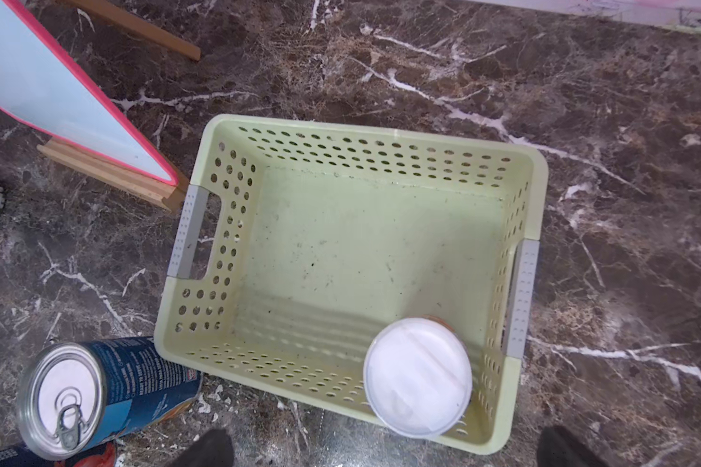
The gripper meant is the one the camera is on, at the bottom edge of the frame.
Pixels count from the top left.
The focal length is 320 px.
Is the pale green basket @ <373, 143> at a distance of less than 20in from the tips of the gripper fingers? Yes or no?
=> yes
